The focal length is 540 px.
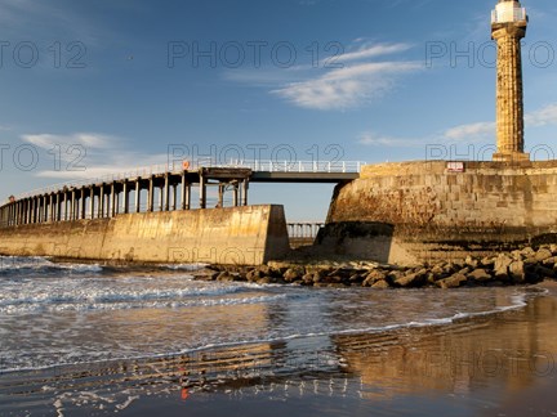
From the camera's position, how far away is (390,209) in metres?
26.0

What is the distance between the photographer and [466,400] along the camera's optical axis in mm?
4364

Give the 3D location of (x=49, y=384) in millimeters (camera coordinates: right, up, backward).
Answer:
(-2153, -1656, -5227)

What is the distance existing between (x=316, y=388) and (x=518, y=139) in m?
27.9

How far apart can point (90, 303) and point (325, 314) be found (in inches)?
224

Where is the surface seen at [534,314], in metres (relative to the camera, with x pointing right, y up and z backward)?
(4.69, -1.95, -9.86)

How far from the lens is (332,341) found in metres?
7.44

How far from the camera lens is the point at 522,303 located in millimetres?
11834

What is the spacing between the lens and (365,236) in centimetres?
2622

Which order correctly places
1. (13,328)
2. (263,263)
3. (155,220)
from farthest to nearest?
(155,220) → (263,263) → (13,328)

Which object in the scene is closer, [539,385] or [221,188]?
[539,385]

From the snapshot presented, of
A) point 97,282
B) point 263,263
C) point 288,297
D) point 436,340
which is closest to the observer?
point 436,340

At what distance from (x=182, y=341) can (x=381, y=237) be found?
19222 millimetres

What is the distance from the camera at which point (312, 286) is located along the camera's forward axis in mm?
18487

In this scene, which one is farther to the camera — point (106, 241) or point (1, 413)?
point (106, 241)

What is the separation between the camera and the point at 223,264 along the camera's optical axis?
2562 cm

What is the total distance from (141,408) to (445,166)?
23234 millimetres

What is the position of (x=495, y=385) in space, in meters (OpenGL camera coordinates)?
(1.94, -1.58, -4.85)

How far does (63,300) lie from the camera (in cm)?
1314

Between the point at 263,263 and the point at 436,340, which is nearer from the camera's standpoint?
the point at 436,340

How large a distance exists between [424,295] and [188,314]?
22.1ft

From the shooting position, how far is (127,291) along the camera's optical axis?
608 inches

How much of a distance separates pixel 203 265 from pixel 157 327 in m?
18.5
